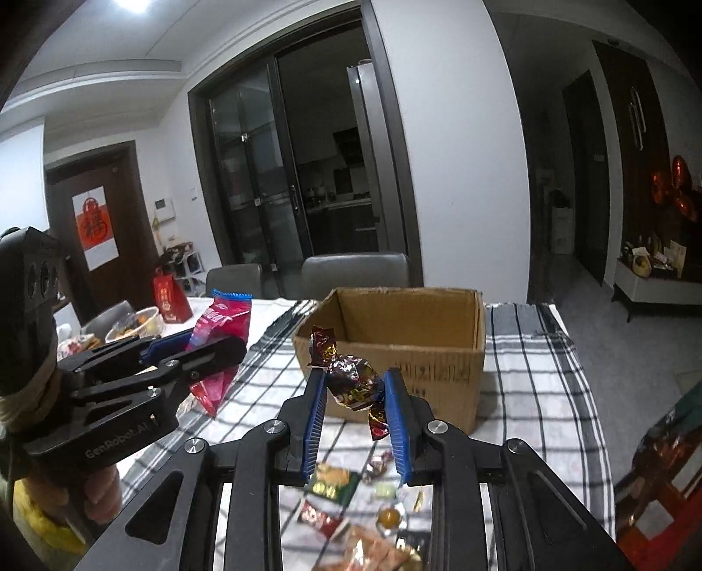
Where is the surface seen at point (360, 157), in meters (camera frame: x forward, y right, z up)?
(3.350, 0.076, 2.002)

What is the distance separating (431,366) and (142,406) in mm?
255

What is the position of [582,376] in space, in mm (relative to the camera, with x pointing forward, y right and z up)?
(321, 381, -124)

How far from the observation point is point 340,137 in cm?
318.1

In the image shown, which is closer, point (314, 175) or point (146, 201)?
point (146, 201)

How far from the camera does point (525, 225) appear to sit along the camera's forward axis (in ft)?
3.648

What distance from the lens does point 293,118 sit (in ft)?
10.496

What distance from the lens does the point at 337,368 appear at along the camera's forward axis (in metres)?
0.122

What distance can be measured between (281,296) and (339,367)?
204.7cm

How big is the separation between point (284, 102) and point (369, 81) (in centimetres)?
56.7

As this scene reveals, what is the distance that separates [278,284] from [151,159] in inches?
67.32

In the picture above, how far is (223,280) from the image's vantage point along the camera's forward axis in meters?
1.019

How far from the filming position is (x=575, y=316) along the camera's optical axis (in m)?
1.555

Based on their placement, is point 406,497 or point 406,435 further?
point 406,497

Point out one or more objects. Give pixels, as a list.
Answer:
- open brown cardboard box (395, 342)

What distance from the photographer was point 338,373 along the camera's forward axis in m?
0.120

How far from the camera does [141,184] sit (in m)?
1.630

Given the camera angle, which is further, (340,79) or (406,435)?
(340,79)
